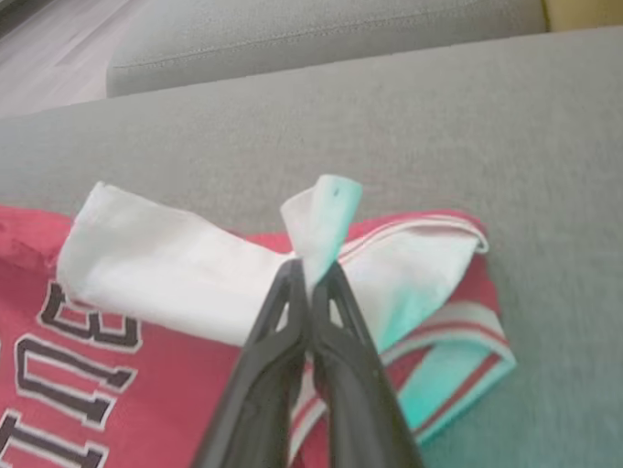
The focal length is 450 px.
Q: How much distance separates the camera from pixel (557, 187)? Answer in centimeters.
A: Approximately 19.6 centimeters
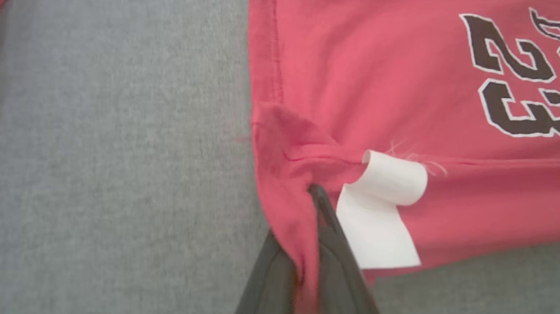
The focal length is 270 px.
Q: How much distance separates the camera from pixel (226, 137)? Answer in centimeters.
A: Approximately 13.7 centimeters
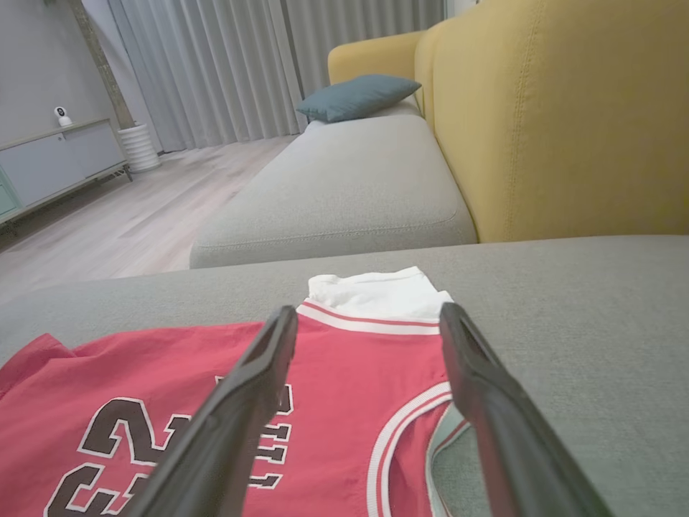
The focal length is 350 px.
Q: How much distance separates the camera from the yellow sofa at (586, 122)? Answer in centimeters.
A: Approximately 45.3 centimeters
